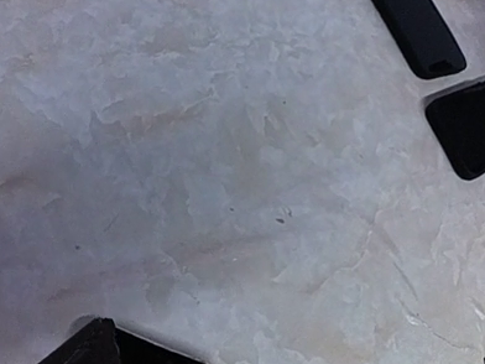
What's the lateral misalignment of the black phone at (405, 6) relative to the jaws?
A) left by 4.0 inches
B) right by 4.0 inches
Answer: B) right by 4.0 inches
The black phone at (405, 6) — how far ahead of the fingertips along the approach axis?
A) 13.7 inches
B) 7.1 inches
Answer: A) 13.7 inches
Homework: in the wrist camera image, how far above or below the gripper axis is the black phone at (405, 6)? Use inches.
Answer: Up by 0.6 inches.
